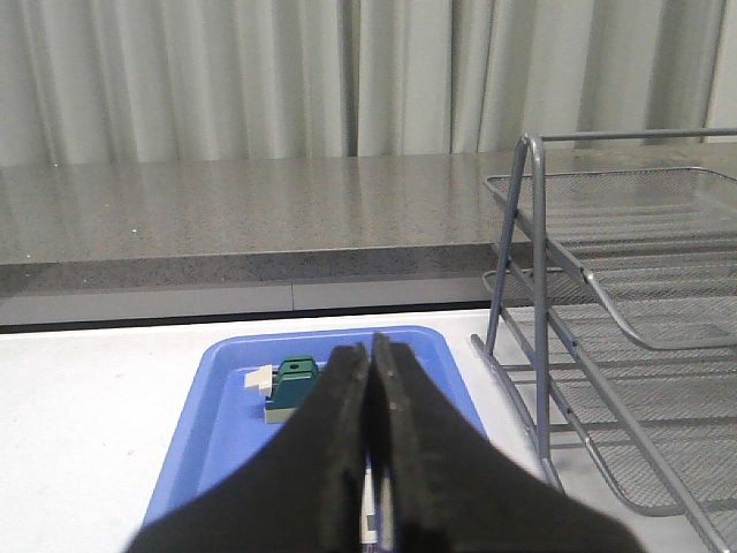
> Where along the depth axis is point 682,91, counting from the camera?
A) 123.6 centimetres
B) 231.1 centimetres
A
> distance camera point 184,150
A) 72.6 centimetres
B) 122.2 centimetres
B
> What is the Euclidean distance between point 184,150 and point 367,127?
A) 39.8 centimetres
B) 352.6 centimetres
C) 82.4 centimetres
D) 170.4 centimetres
A
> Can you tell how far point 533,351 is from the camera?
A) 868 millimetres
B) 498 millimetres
B
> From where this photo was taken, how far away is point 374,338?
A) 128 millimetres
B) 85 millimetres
A
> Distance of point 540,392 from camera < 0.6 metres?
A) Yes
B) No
A
